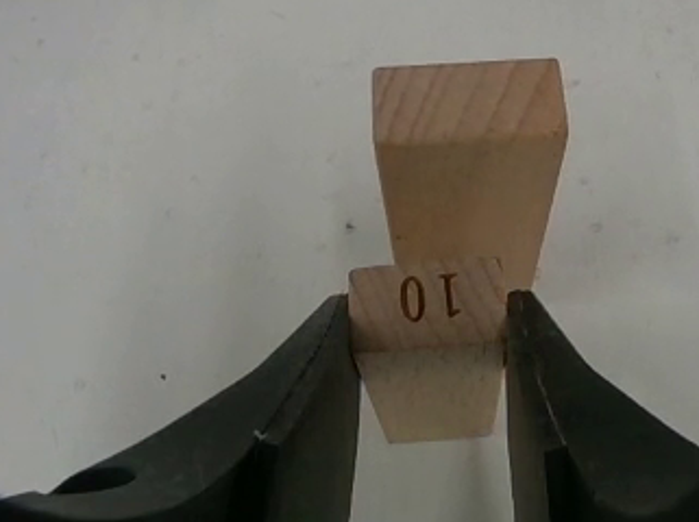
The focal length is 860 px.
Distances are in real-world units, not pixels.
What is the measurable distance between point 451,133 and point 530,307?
30 mm

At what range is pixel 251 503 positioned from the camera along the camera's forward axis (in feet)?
0.242

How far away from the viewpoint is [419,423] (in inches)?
6.81

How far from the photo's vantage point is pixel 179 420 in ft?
0.318

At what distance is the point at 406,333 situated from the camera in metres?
0.133

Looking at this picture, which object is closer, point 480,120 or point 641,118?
point 480,120

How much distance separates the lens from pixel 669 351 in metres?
0.199

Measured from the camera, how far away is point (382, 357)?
135 millimetres

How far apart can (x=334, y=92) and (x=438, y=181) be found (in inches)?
4.11

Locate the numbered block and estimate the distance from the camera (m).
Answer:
(430, 296), 0.134 m

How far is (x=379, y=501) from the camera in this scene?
19.5 cm

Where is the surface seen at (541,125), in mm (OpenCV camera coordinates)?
(29, -21, 127)

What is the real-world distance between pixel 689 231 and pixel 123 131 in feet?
0.496

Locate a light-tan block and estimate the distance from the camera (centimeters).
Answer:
(467,144), 12.8 centimeters

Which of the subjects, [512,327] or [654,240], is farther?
[654,240]

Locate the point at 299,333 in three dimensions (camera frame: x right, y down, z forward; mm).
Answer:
(-7, 10, 127)

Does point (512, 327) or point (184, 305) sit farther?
point (184, 305)

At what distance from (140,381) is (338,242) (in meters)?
0.057

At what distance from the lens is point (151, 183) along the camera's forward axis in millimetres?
232
